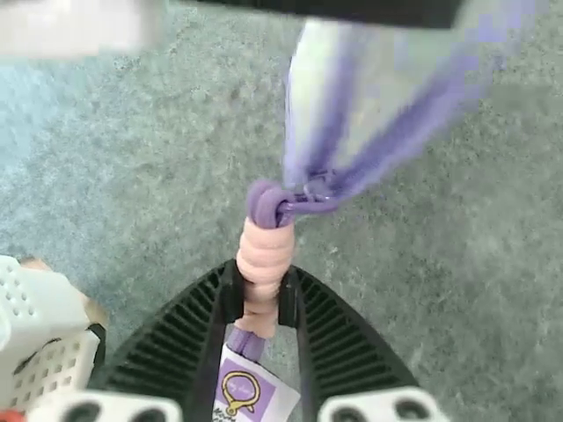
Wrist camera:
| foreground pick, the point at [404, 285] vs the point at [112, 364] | point at [112, 364] |
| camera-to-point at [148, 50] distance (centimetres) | 32.0 |
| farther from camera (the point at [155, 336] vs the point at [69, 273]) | point at [69, 273] |
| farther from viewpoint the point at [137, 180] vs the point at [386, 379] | point at [137, 180] |
